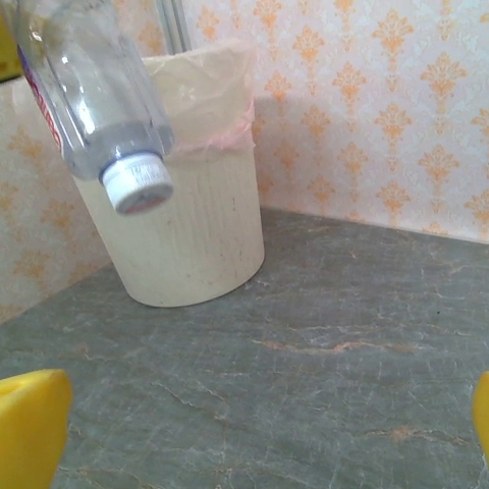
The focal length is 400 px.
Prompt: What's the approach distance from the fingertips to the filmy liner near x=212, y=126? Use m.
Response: 0.381 m or so.

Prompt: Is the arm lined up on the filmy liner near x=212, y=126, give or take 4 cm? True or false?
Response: false

